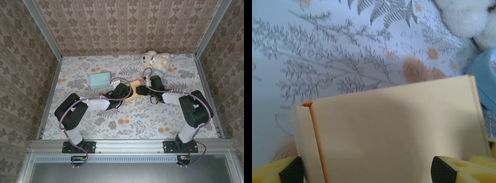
### What is the fingertip distance to the white teddy bear at (470, 17)? (in inches)
11.0 inches.

### What's the depth of the blue tape roll at (490, 77) in this frame? (in inches)
9.0 inches.

### Looking at this frame, how far are the fingertips from the box at (393, 142)? (in inches)
0.8 inches.

### What left-right and up-down translation of the end effector aligns it with the blue tape roll at (490, 77), leaving depth alone? (in inches)
6.7 inches to the right, then 0.2 inches up.

